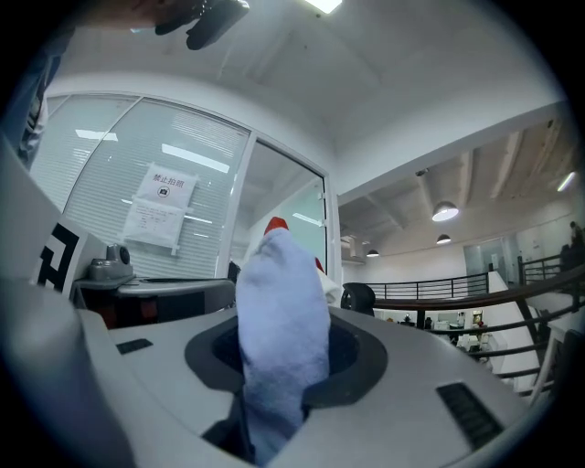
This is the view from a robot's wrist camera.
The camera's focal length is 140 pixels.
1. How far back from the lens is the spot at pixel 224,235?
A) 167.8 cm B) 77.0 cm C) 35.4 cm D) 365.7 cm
B) 77.0 cm
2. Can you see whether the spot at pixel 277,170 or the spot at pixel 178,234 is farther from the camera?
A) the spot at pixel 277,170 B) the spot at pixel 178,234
A) the spot at pixel 277,170
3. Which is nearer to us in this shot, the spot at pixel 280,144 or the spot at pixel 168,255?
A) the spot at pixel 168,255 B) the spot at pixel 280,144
A) the spot at pixel 168,255
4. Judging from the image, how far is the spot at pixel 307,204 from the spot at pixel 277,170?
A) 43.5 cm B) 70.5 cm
A) 43.5 cm
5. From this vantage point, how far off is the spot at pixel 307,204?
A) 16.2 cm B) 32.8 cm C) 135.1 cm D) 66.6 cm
C) 135.1 cm
